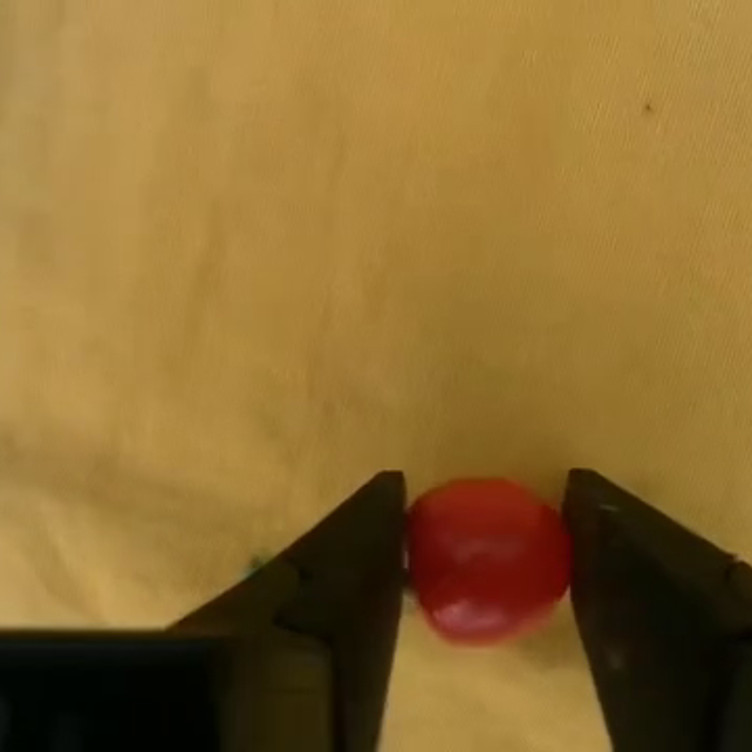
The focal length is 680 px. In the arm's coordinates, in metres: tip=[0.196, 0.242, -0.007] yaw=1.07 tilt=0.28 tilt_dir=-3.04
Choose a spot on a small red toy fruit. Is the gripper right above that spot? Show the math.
Small red toy fruit: pixel (485, 558)
Where the gripper would land: (488, 502)
Offset right in the image ≈ 0.001 m
Offset up in the image ≈ -0.004 m
Image right, in the arm's axes = (cos(yaw), sin(yaw)) = (cos(1.07), sin(1.07)) = (0.480, 0.877)
Image up, in the arm's axes = (-sin(yaw), cos(yaw)) = (-0.877, 0.480)
Move = offset right · image right + offset up · image up = 0.001 · (0.480, 0.877) + (-0.004) · (-0.877, 0.480) = (0.004, -0.001) m
Goal = tip + move = (0.196, 0.242) + (0.004, -0.001) = (0.200, 0.241) m
Distance to move = √(0.004² + (-0.001)²) = 0.004 m
Lined up (within 0.02 m)? 0.004 < 0.02, so yes
